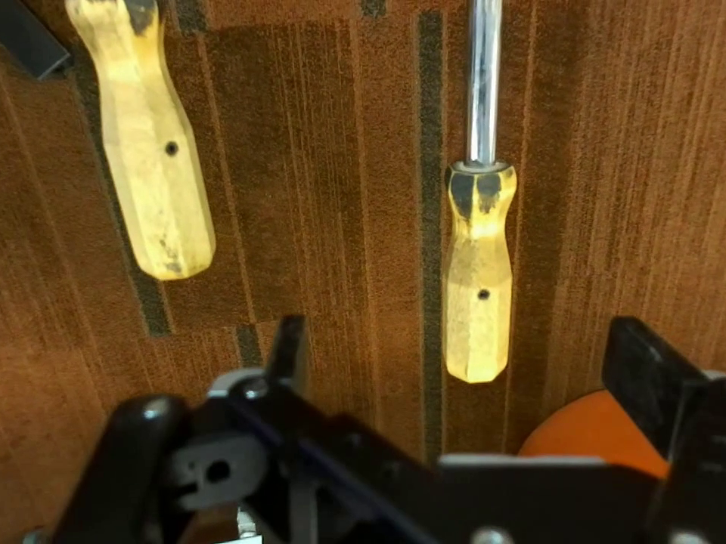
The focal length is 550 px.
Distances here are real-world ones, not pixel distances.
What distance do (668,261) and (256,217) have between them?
1034mm

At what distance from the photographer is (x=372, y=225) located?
119.7 centimetres

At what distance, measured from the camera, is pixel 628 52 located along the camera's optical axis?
1135 millimetres

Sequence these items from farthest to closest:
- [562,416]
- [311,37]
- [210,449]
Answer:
[562,416] → [311,37] → [210,449]

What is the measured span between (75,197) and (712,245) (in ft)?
4.84

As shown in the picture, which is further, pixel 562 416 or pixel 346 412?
pixel 562 416

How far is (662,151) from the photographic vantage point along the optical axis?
1.26 meters

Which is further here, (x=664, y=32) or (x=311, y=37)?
(x=664, y=32)

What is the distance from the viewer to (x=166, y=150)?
0.735ft

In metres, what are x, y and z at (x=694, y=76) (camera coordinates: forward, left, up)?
(1.187, -0.697, 0.412)

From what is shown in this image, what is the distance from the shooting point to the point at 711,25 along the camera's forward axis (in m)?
1.14

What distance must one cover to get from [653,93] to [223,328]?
1.06m

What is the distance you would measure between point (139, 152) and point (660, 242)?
142.8cm

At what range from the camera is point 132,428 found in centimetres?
10.1

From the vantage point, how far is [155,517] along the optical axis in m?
0.08

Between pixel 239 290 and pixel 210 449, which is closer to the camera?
pixel 210 449

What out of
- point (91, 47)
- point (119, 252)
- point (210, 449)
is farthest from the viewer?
point (119, 252)

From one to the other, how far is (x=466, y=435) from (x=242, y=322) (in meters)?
0.75

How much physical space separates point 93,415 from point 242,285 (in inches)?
19.49

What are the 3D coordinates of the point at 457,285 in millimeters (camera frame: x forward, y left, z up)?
(285, -48, -7)

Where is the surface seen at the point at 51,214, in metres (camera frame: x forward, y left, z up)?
(1.056, 0.601, 0.112)

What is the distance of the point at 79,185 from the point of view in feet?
3.41

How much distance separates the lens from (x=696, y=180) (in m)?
1.32
